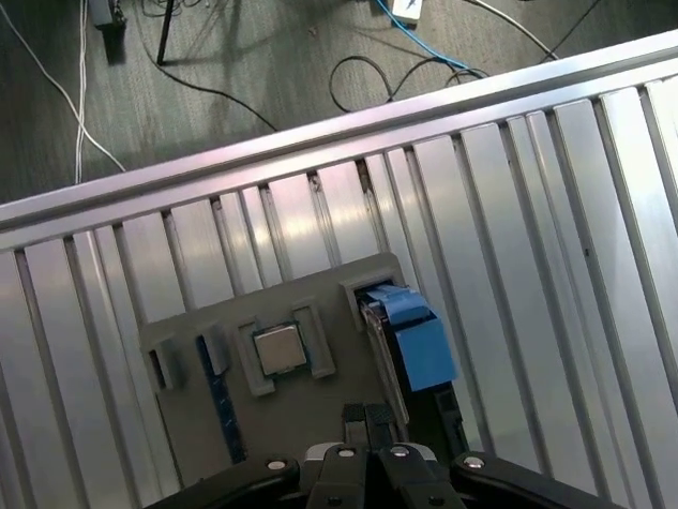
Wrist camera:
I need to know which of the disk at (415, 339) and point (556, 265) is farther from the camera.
point (556, 265)
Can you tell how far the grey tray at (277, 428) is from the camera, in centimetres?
About 32.2 centimetres.
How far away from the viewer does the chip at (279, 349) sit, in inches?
Approximately 12.3 inches.
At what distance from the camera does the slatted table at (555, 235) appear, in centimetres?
About 34.2 centimetres from the camera.
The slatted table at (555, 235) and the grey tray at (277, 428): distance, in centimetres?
My estimate is 26.7 centimetres.
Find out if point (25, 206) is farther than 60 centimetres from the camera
No.
